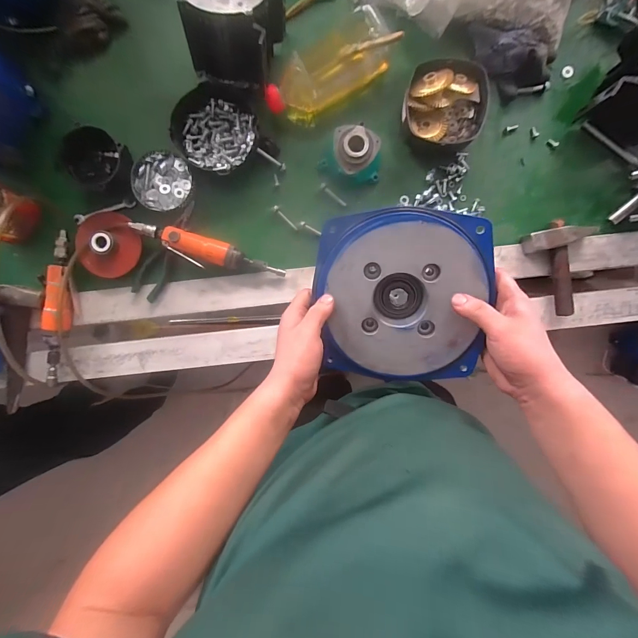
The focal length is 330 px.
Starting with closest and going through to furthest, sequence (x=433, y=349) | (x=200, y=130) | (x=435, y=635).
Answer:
(x=435, y=635) < (x=433, y=349) < (x=200, y=130)

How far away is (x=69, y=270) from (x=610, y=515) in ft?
2.60

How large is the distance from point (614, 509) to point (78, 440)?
1.15 metres

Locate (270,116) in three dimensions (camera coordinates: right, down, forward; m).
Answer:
(-0.083, -0.344, 0.559)

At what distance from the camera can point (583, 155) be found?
603 mm

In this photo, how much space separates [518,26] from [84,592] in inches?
37.37

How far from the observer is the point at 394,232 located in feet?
1.19

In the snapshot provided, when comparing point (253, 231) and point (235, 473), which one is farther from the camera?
point (253, 231)

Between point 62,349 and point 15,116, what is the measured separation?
0.38 metres

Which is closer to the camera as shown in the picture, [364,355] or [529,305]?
[529,305]

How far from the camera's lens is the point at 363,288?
386mm

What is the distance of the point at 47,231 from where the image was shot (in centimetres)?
59.1

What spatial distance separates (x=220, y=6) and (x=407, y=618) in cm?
68.1

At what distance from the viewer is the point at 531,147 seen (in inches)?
23.49

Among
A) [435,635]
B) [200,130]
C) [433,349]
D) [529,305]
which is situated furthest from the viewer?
[200,130]

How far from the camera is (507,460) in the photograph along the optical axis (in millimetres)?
349

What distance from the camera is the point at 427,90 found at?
543 mm

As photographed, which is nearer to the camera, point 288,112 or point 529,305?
point 529,305

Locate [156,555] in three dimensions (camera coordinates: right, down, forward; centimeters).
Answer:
(-14.7, 21.5, 29.9)

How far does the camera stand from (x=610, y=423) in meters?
0.30

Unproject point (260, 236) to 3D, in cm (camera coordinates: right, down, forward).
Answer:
(-11.0, -15.6, 62.6)

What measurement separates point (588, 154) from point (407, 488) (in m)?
0.70

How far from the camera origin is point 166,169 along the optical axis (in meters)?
0.58
